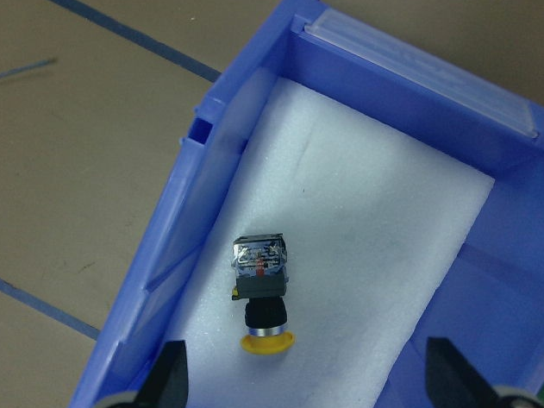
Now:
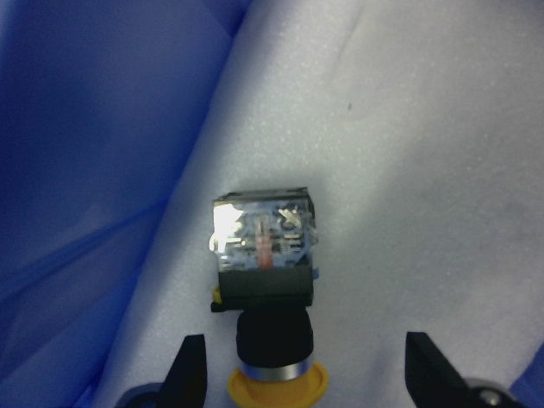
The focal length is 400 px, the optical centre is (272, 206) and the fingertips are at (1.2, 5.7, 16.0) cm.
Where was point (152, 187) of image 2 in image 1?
[199, 236]
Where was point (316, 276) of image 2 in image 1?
[287, 280]
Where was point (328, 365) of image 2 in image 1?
[297, 334]
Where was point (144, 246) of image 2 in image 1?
[191, 268]
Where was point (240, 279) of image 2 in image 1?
[247, 282]
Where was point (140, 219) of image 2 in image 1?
[192, 253]
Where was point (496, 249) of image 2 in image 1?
[387, 266]
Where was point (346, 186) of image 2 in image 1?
[303, 232]
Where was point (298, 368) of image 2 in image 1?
[279, 329]
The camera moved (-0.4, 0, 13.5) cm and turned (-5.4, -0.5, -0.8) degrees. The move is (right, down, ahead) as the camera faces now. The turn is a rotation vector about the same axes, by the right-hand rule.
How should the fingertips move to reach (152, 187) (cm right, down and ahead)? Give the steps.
Match in image 1: (199, 236)
Lens distortion: small
Corrected for the turn = (199, 236) rotated by (5.4, 0.5, 0.8) degrees = (203, 197)
Parallax in x = 203 - 152 = 51 px
Pixels from centre = 203 - 272 = -69 px
Depth = (focal length × move right - pixels from centre × move ahead) / parallax = (400 × (-0.4) - (-69) × 13.5) / 51 = (-160 - (-931.5)) / 51 = 771.5 / 51 = 15.1 cm
Right of the camera = (x - centre x) × depth / focal length = (152 - 272) × 15.1 / 400 = -4.5 cm
Down from the camera = (y - centre y) × depth / focal length = (187 - 206) × 15.1 / 400 = -0.7 cm
Offset = (right, down, depth) - fingertips = (-4.5, -0.7, 15.1) - (1.2, 5.7, 16.0) = (-5.7, -6.4, -0.9) cm
Between the fingers? no
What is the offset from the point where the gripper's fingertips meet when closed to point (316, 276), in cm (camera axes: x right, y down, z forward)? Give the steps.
Match in image 1: (287, 280)
Lens distortion: small
Corrected for the turn = (287, 280) rotated by (5.4, 0.5, 0.8) degrees = (290, 242)
Parallax in y = 242 - 276 = -34 px
Pixels from centre = 242 - 206 = 36 px
Depth = (focal length × move down - pixels from centre × move ahead) / parallax = (400 × 0 - 36 × 13.5) / (-34) = (0 - 486) / (-34) = -486 / (-34) = 14.3 cm
Right of the camera = (x - centre x) × depth / focal length = (316 - 272) × 14.3 / 400 = 1.6 cm
Down from the camera = (y - centre y) × depth / focal length = (276 - 206) × 14.3 / 400 = 2.5 cm
Offset = (right, down, depth) - fingertips = (1.6, 2.5, 14.3) - (1.2, 5.7, 16.0) = (0.4, -3.2, -1.7) cm
Between the fingers? no
